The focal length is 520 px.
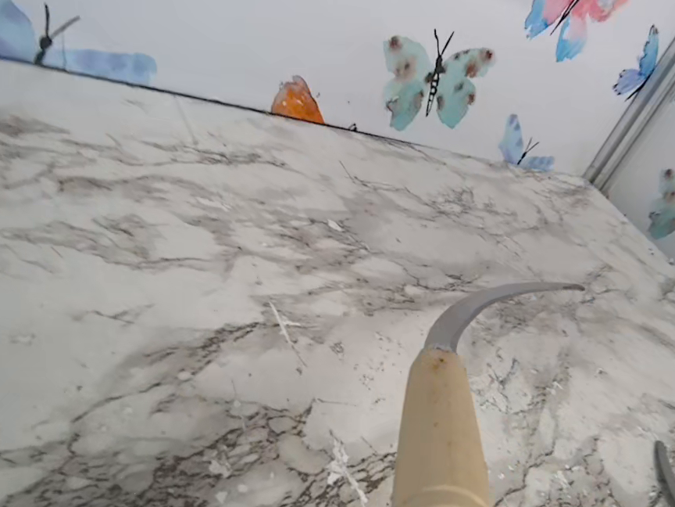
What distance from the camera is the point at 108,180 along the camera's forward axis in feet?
1.137

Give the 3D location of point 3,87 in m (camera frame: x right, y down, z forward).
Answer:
(-0.203, -0.095, 0.381)

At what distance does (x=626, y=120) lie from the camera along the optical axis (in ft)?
2.447

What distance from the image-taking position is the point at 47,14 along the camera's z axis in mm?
425

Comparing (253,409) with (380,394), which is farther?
(380,394)

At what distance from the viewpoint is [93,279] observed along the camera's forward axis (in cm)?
28.3

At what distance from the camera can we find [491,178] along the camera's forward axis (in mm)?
620

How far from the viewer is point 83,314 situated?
0.264m

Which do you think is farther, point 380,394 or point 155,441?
point 380,394

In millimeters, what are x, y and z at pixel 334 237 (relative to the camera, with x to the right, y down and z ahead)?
(2, -9, 390)

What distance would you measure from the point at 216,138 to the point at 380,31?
20.4cm

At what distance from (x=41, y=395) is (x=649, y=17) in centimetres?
76.5

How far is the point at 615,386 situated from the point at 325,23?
1.279 feet

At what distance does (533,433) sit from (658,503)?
95 mm

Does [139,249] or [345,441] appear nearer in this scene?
[345,441]

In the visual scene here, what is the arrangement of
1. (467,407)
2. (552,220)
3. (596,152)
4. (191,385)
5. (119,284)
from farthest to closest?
(596,152), (552,220), (119,284), (191,385), (467,407)

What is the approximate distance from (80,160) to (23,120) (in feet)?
0.140

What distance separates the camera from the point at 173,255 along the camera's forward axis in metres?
0.316

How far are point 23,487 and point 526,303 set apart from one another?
1.159 feet

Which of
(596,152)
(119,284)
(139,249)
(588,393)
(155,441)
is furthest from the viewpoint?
(596,152)

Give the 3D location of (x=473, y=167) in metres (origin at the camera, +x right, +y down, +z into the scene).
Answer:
(0.167, -0.094, 0.619)

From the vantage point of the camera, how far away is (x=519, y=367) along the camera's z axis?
35.1 cm

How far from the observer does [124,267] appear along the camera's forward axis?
0.971ft
